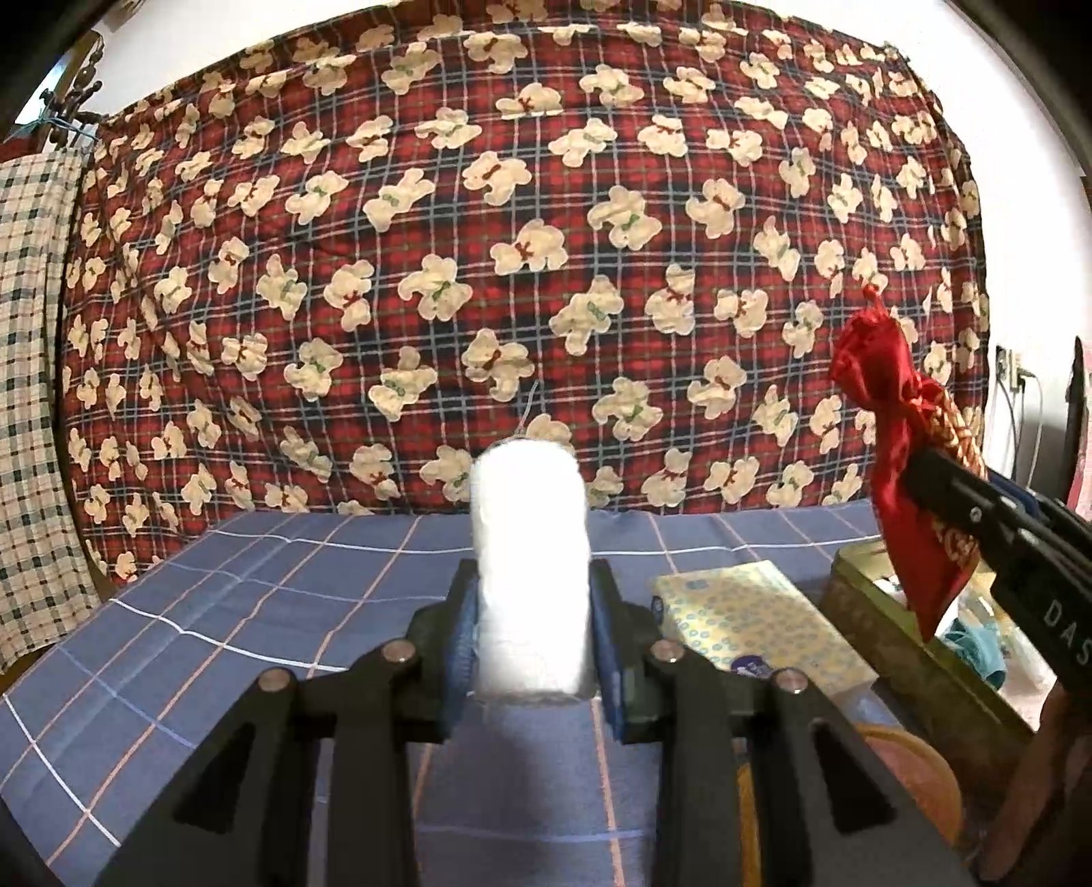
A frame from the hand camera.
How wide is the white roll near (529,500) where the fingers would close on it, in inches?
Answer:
1.1in
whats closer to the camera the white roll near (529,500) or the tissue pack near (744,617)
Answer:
The white roll
